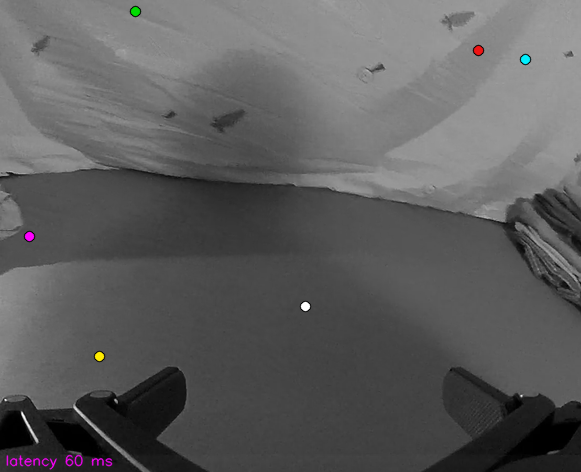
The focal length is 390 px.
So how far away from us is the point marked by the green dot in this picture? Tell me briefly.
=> About 65.6 centimetres from the camera.
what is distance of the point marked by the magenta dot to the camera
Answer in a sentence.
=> The point marked by the magenta dot sits about 59.6 centimetres away.
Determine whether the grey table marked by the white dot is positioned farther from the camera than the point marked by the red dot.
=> No
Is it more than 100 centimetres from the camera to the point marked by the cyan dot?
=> No
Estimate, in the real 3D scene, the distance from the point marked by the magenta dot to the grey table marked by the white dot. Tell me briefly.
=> Roughly 51.6 centimetres.
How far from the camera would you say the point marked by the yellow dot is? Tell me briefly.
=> About 41.2 centimetres from the camera.
